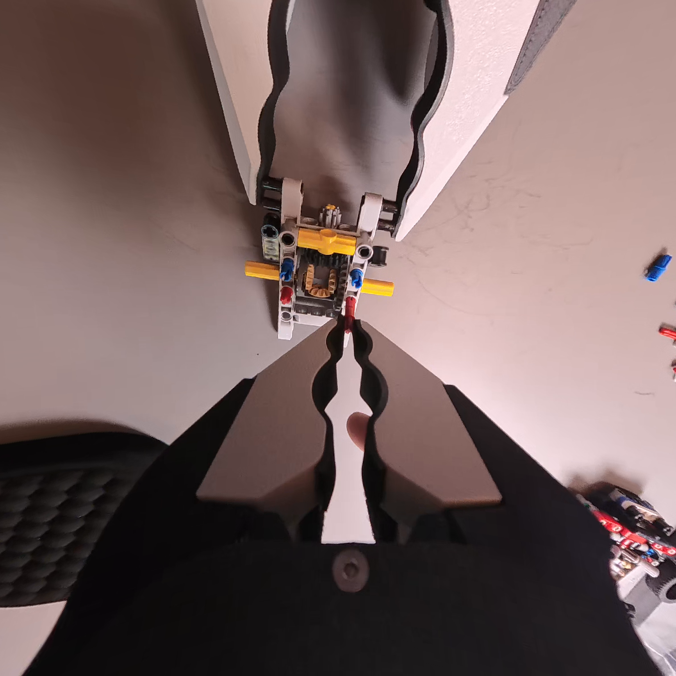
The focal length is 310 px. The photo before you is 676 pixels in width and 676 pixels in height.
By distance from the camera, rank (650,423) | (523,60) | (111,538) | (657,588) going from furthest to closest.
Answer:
(657,588)
(650,423)
(523,60)
(111,538)

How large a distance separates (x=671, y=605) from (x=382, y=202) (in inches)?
19.46

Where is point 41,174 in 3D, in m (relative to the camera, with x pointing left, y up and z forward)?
(0.139, 0.077, 0.159)

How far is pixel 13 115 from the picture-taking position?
151 mm

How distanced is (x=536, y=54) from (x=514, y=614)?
0.429 feet

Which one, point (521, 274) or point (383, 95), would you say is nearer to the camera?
point (383, 95)

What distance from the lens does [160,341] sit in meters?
0.188

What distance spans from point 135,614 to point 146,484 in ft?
0.086

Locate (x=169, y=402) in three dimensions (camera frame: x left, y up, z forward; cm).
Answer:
(10.5, -4.1, 20.1)

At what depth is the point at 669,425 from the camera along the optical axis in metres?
0.221

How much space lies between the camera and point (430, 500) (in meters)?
0.062

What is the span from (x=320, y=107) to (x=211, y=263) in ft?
0.306

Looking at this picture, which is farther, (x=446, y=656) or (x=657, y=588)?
(x=657, y=588)

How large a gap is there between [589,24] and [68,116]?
24.0cm

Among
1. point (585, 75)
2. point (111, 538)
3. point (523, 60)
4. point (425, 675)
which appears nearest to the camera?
point (425, 675)

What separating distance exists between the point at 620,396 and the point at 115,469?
33.5 cm

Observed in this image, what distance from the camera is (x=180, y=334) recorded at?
187 millimetres

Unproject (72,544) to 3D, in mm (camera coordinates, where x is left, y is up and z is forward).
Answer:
(174, -137, 211)

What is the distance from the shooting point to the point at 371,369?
100 mm

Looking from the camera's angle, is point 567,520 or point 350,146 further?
point 350,146

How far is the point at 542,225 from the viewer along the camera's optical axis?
0.173 metres

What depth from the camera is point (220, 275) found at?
0.580 feet

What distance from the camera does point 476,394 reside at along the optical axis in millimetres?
207
